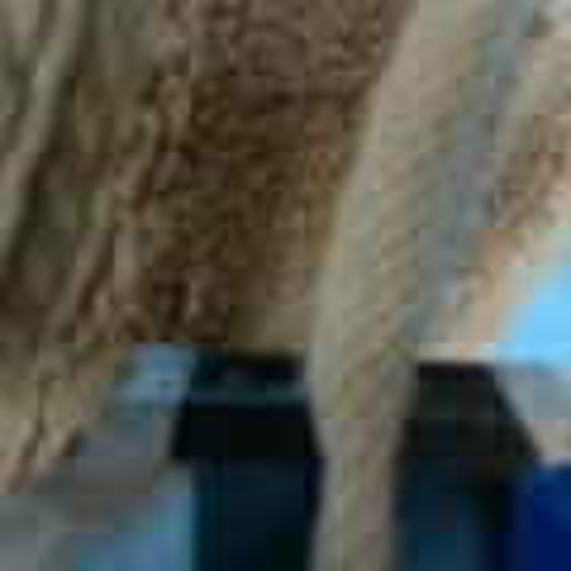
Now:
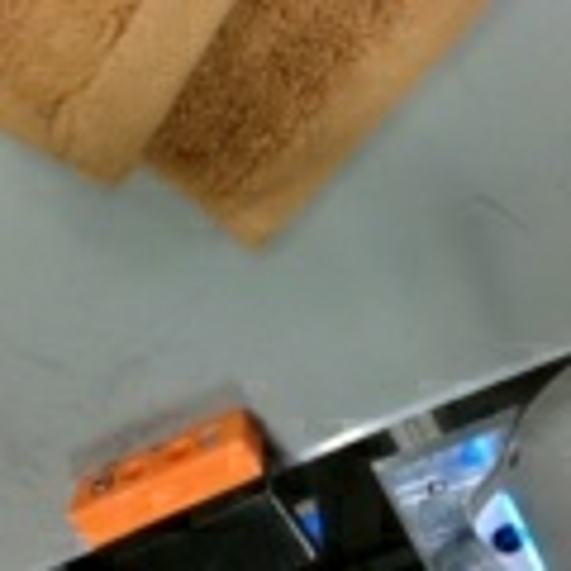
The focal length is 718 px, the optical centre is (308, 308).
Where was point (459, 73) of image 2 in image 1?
out of view
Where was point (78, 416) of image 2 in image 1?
out of view
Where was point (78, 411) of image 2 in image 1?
out of view
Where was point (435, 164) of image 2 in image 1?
out of view
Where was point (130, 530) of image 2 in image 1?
out of view
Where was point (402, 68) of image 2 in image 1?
out of view
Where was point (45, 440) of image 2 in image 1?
out of view
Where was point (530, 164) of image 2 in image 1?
out of view
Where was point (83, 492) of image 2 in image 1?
out of view
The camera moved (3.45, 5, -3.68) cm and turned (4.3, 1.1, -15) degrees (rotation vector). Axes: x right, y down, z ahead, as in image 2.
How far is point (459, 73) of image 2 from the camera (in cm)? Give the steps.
Match in image 1: out of view, so can't triangulate
Estimated depth: about 17.0 cm
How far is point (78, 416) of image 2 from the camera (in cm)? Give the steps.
Match in image 1: out of view, so can't triangulate
Estimated depth: about 21.1 cm
